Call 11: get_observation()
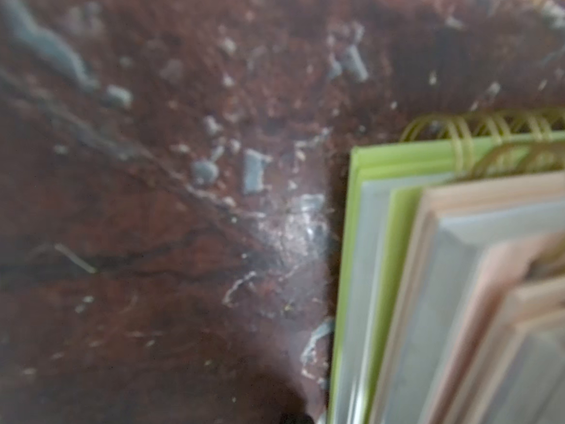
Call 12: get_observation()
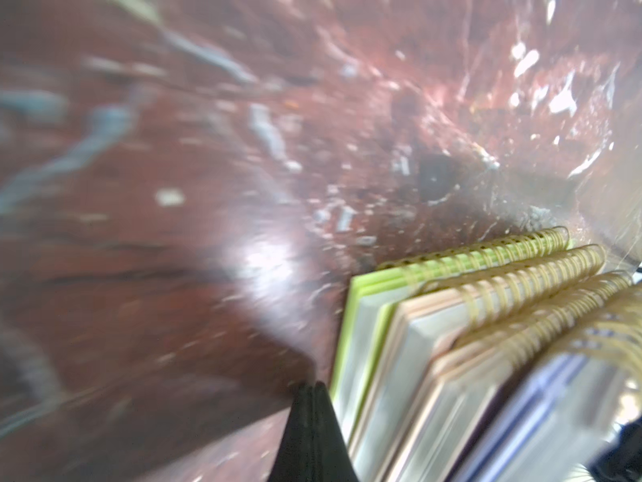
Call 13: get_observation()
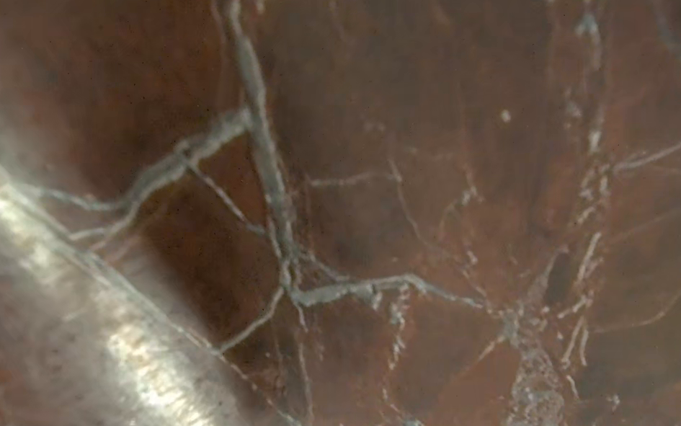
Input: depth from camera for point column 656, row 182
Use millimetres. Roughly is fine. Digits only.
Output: 101
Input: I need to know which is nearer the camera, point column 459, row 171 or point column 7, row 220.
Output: point column 7, row 220
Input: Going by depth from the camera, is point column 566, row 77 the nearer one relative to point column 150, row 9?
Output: no
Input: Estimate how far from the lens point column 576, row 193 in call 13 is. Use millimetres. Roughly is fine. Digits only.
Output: 96
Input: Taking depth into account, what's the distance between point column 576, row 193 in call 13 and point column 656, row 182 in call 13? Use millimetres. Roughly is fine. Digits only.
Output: 17
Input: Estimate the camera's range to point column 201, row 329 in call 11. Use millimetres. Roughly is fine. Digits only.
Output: 69
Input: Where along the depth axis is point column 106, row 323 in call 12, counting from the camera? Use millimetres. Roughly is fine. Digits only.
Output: 54
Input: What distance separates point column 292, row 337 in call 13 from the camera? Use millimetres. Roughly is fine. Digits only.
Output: 91
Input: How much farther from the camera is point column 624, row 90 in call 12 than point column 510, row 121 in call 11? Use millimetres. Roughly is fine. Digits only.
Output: 76
